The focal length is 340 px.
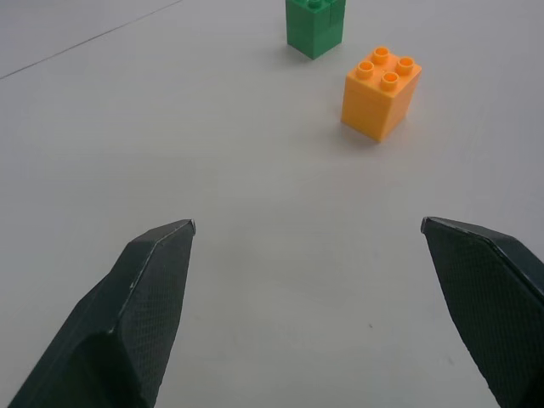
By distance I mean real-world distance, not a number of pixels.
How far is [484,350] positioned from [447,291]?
0.060ft

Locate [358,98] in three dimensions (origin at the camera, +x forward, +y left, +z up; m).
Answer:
(0.200, -0.052, 0.064)

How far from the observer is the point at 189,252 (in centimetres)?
9.7

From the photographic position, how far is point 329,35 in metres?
0.251

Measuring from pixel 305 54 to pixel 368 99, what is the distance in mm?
93

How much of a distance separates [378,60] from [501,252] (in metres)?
0.159

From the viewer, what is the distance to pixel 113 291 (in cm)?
6.2

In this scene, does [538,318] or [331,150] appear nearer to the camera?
[538,318]

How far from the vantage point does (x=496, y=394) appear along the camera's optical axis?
2.72 inches

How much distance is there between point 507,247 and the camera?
70 millimetres

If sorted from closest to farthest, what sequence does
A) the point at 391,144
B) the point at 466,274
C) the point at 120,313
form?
1. the point at 120,313
2. the point at 466,274
3. the point at 391,144

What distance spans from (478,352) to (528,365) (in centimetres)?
1.4

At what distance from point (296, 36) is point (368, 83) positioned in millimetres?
98

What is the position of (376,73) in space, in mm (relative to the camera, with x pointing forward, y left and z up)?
(195, -61, 77)

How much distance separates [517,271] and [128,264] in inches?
3.02

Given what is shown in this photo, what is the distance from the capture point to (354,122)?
213 millimetres

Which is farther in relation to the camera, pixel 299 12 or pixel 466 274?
pixel 299 12

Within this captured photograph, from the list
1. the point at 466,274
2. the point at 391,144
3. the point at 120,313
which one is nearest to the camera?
the point at 120,313

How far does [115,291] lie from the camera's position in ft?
0.201

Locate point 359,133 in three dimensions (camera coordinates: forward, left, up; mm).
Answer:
(216, -57, 47)

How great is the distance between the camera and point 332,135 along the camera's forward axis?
0.218 m

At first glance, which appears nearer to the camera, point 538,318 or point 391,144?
point 538,318

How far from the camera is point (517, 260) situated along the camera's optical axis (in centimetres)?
6.7
